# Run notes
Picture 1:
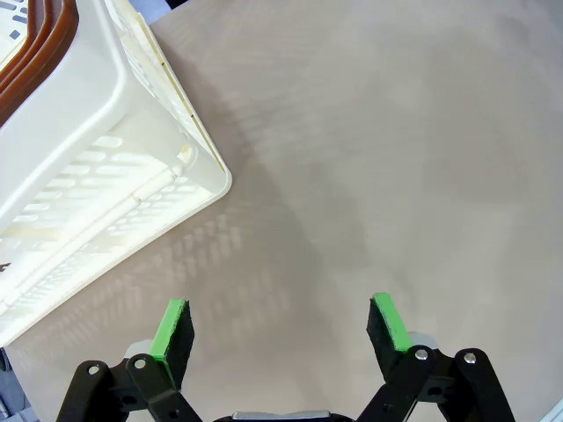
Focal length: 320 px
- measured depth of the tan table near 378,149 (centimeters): 25
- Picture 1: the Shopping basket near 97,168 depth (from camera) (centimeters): 13
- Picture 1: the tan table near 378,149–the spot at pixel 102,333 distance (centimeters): 31
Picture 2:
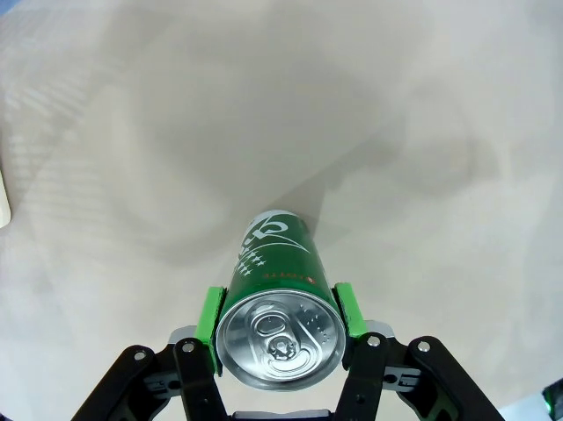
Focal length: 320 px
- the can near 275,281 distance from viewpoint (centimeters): 12
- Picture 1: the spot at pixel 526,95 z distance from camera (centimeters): 24
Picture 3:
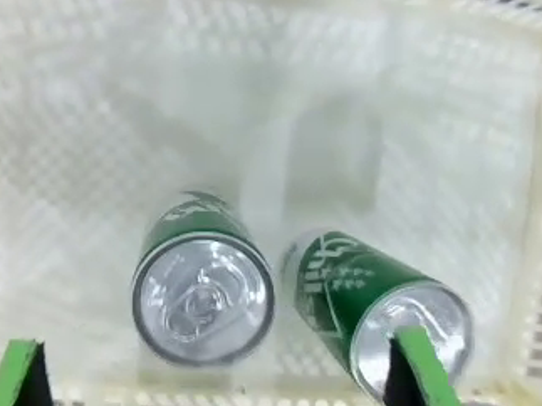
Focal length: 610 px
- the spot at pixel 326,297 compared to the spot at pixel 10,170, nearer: spot at pixel 326,297
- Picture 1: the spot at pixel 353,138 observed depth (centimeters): 26
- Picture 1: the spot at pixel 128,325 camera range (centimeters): 26
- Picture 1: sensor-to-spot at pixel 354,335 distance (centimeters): 24
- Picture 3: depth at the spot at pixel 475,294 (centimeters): 37
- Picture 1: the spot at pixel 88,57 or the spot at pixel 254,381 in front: spot at pixel 88,57
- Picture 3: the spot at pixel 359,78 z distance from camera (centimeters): 34
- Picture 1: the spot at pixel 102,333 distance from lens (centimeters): 26
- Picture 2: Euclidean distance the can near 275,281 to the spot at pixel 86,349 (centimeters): 30
